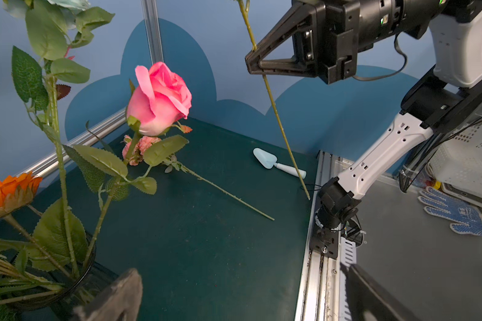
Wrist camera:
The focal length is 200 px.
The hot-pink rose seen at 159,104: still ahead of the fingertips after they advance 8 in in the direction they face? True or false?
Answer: False.
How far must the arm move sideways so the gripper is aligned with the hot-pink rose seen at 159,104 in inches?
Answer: 2.5 left
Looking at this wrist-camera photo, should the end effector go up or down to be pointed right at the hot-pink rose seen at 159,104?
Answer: up
